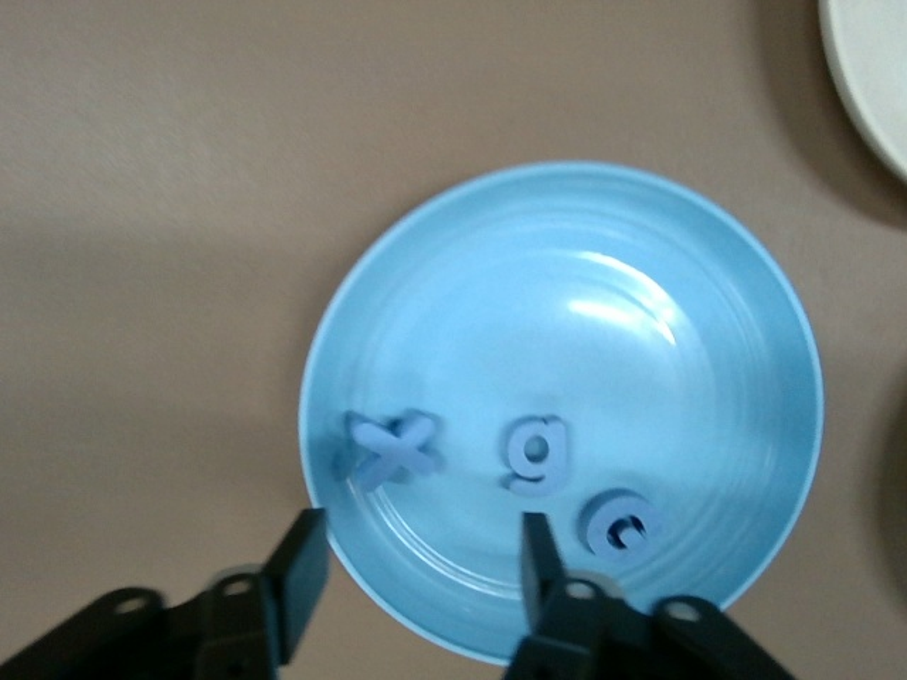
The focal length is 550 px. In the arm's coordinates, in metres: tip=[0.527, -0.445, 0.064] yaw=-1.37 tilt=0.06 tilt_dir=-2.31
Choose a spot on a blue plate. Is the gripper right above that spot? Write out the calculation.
Blue plate: pixel (569, 340)
Going straight down, the gripper lands at: (428, 478)
Gap right in the image ≈ 0.058 m
Gap up in the image ≈ 0.055 m
Image right, in the arm's axes = (cos(yaw), sin(yaw)) = (cos(-1.37), sin(-1.37)) = (0.199, -0.980)
Image up, in the arm's axes = (-sin(yaw), cos(yaw)) = (0.980, 0.199)
Move = gap right × image right + gap up × image up = 0.058 × (0.199, -0.980) + 0.055 × (0.980, 0.199) = (0.065, -0.046) m
Target = tip + move = (0.527, -0.445) + (0.065, -0.046) = (0.592, -0.491) m
Length of the move = √(0.065² + (-0.046)²) = 0.080 m
Lined up (within 0.02 m)? 0.080 ≥ 0.02, so no
